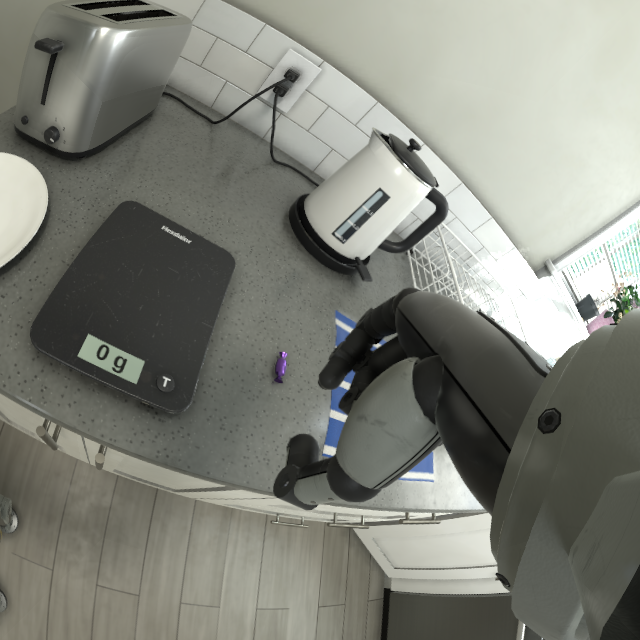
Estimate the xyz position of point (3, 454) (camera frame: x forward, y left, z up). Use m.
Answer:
(0.613, 1.023, -0.435)

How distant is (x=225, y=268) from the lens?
1.241 ft

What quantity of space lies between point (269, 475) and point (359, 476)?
26.0 centimetres

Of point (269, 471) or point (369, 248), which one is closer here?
point (269, 471)

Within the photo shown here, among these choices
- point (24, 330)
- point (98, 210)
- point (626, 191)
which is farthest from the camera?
point (626, 191)

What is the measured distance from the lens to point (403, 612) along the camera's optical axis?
0.983 meters

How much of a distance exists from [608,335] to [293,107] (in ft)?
2.338

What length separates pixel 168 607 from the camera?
2.291 ft

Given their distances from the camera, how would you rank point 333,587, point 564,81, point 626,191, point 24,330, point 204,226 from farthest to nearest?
point 333,587
point 626,191
point 564,81
point 204,226
point 24,330

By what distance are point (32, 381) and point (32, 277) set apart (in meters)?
0.108

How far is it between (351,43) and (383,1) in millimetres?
118

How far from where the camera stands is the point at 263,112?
1.933 feet

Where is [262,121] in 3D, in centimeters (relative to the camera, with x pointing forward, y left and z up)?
(60.6, 12.6, 43.5)

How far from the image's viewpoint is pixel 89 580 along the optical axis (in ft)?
1.955

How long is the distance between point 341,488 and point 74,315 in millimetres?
279

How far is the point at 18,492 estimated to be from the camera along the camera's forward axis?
0.593 m

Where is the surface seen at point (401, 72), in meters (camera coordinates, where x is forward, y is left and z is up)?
(0.520, -0.170, 0.517)

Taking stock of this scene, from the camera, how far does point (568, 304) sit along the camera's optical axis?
0.929 m

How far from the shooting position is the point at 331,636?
3.058 ft

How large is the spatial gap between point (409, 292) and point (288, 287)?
35.4 cm

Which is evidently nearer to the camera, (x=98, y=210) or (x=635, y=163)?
(x=98, y=210)

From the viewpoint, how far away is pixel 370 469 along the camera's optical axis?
79 mm
